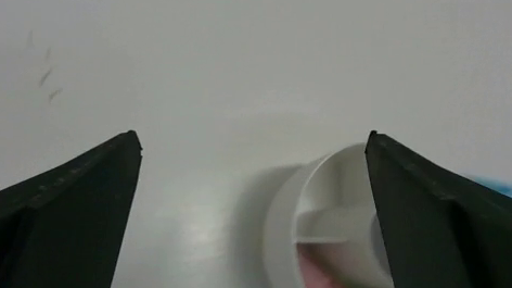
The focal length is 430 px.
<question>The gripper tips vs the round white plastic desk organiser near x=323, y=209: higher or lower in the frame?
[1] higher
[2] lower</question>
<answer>[1] higher</answer>
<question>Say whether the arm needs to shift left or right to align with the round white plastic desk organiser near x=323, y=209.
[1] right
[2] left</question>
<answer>[1] right</answer>
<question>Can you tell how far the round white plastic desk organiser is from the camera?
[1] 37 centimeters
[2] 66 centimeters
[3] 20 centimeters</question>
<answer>[1] 37 centimeters</answer>
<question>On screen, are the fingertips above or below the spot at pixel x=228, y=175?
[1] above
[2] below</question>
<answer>[1] above</answer>
